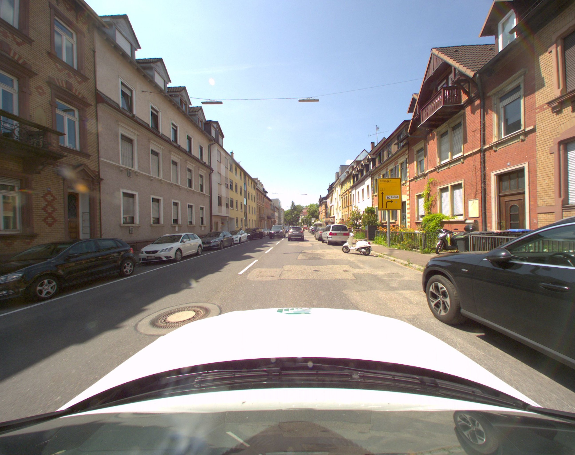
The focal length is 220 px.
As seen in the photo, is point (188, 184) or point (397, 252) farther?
point (188, 184)

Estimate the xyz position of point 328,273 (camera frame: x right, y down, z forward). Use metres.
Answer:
(1.23, 1.55, 7.12)

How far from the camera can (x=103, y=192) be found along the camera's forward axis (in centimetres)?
1110

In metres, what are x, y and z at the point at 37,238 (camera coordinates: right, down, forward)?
(-9.82, 0.46, 8.31)

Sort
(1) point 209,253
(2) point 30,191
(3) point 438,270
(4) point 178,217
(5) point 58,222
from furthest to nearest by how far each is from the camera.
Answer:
(4) point 178,217 > (1) point 209,253 > (5) point 58,222 > (2) point 30,191 > (3) point 438,270

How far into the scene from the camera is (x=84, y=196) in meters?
10.6

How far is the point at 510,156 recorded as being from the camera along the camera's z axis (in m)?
8.87

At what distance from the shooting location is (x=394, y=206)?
44.9 feet

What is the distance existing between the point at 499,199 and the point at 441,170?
4035 mm

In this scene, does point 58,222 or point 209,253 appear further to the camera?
point 209,253

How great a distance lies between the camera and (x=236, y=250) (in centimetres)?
1545

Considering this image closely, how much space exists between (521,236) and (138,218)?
54.1 ft

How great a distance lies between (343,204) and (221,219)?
85.1ft

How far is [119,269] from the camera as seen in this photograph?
24.2 ft

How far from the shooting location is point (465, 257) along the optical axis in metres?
3.07

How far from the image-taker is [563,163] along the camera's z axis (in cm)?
715

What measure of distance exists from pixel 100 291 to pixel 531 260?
8804 millimetres

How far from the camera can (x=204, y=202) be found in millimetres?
22927

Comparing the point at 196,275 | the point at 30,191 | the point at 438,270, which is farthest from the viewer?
the point at 30,191

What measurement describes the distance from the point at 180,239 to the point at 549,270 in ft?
41.4

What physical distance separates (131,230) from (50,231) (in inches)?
160

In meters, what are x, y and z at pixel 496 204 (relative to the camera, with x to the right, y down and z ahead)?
(9.12, -0.96, 9.56)
